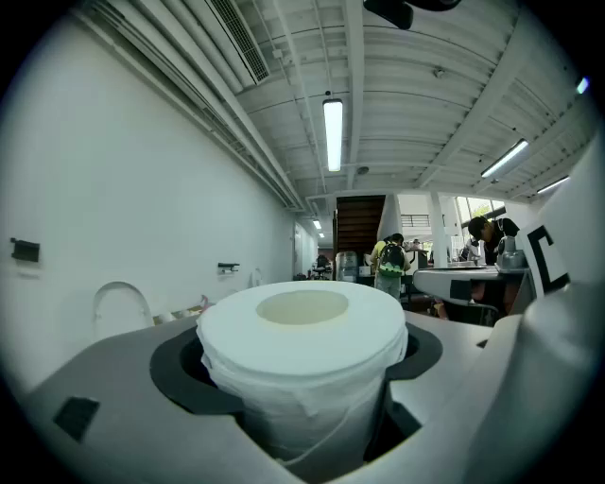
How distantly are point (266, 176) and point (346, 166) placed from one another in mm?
1579

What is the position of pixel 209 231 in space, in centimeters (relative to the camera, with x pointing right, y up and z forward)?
(-103.4, 11.3, 143.5)

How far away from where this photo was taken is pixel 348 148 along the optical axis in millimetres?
2077

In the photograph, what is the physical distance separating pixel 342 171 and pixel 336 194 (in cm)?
60.2

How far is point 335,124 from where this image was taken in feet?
4.26

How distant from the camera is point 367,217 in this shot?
4.01 meters

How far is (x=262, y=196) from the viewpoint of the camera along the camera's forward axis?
264.0cm

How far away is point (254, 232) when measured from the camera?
2.39 metres

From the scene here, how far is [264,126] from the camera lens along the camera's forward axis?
1.65 meters

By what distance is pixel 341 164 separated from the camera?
7.204ft

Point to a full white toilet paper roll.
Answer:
(302, 326)

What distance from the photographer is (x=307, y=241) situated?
5900 millimetres

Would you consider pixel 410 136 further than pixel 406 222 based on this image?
No

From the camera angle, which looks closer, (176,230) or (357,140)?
(176,230)

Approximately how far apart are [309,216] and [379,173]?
271.0 centimetres

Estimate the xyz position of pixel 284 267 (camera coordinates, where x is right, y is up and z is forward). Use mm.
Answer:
(-472, -708, 3711)

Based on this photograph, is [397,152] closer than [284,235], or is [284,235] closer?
[397,152]

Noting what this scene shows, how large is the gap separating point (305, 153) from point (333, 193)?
4.140 feet
